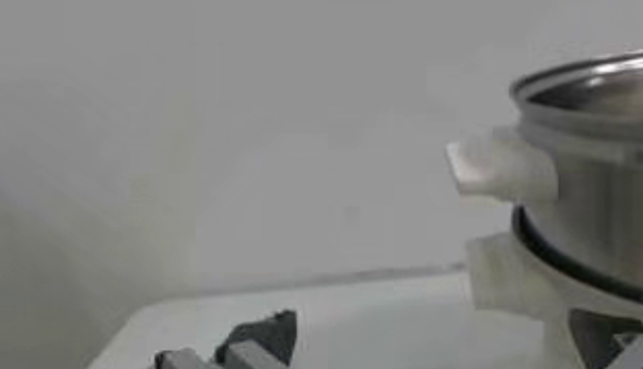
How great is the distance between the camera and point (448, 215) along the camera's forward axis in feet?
2.215

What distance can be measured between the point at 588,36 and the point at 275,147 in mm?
320

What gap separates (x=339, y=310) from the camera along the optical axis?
0.641 meters

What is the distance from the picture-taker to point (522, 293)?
0.315 m

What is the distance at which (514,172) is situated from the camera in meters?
0.294

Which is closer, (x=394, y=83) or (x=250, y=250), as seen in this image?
(x=394, y=83)

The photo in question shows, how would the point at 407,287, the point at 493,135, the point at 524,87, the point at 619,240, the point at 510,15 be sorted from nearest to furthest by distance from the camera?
the point at 619,240, the point at 493,135, the point at 524,87, the point at 510,15, the point at 407,287

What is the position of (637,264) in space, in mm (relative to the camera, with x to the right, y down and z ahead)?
(124, 32, 253)

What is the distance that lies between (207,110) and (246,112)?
0.126 feet

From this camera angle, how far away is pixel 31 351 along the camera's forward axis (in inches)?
30.65

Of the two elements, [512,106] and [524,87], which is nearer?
[524,87]

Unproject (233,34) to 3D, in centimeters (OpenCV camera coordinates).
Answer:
(-8.1, -14.3, 65.2)

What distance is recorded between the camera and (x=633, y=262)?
0.255 m

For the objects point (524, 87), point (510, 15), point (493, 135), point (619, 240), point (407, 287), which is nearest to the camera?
point (619, 240)

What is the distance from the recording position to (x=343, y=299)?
0.665 m

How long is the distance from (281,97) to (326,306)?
20.4 cm

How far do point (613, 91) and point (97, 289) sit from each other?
1.840 feet

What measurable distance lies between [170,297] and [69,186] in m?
0.153

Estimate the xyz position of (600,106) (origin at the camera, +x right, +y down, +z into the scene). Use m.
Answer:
(0.179, -0.050, 0.415)

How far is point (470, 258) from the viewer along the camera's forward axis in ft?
1.191

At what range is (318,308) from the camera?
653mm

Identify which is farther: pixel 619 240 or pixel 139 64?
pixel 139 64

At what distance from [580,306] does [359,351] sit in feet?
0.986
